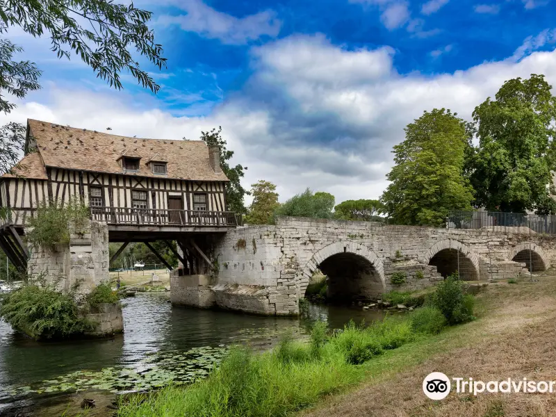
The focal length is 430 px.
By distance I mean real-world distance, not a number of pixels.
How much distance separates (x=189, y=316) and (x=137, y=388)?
30.0 feet

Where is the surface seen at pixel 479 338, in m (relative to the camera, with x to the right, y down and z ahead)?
(3.00, 1.93, 6.48)

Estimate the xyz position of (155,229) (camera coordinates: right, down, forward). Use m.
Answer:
(-4.58, 0.79, 15.85)

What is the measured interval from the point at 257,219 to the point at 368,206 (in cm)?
2061

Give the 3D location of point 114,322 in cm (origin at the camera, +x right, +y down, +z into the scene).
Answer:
(-443, 307, 1146)

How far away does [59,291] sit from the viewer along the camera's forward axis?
36.9 ft

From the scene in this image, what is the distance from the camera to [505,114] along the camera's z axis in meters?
23.6

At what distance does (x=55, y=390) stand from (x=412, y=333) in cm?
638

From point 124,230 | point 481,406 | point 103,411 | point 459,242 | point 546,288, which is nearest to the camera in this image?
point 481,406

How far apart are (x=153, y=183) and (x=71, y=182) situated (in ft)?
10.9

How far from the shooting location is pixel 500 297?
10.7 metres

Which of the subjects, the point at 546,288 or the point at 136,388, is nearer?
the point at 136,388

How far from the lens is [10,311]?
1064 centimetres

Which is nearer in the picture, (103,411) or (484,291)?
(103,411)

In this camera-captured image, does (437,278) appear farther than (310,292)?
No

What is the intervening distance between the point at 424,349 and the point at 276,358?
233 cm

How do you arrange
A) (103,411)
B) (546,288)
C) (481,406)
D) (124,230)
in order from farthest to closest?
(124,230)
(546,288)
(103,411)
(481,406)

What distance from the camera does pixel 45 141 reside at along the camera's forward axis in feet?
54.0

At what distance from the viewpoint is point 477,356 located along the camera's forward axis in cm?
528

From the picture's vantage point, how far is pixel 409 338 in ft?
26.3

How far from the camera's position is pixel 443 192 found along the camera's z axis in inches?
829

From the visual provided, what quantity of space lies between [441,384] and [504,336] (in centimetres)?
230

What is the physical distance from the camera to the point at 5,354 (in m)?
9.76
